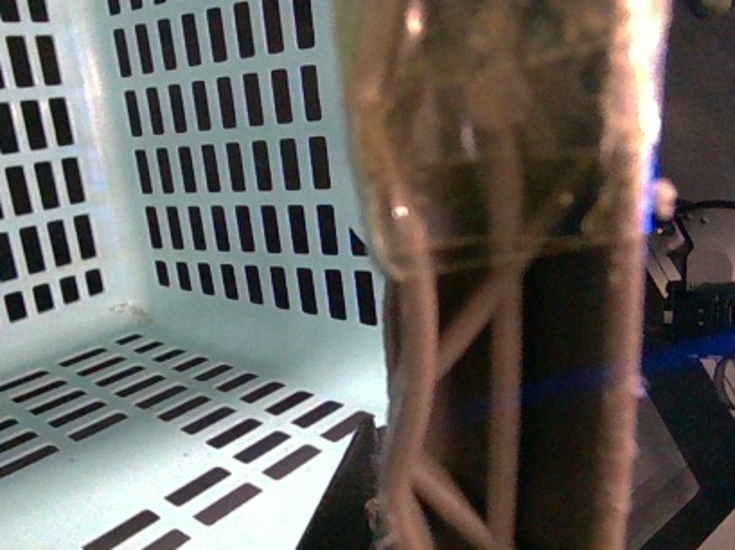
Seen from the camera, the spot at pixel (0, 195) lies at a depth of 29cm.
Seen from the camera, the spot at pixel (94, 248) lies at a depth of 33cm.
Seen from the camera, the spot at pixel (216, 141) lies at a depth of 29cm.
Seen from the camera, the spot at pixel (227, 130) lies at a depth of 29cm.
